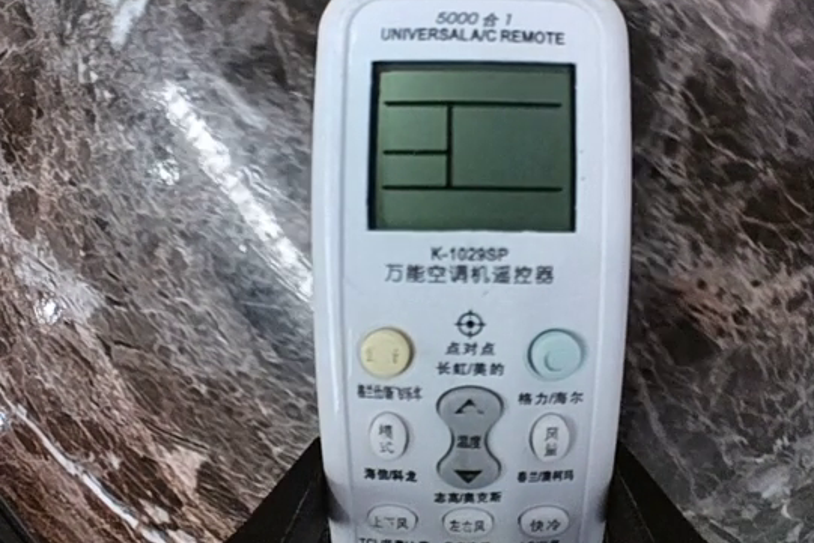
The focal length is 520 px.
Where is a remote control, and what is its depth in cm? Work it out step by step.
Location: (473, 166)
Edges: (315, 268), (628, 268)
Span in the image = 628 - 315 = 313 px
Physical span ≈ 4.7 cm
Depth = focal length * physical span / span in the image = 520 * 4.7 / 313 = 7.8 cm
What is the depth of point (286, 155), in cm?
10.0
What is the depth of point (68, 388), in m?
0.115
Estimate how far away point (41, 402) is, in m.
0.117
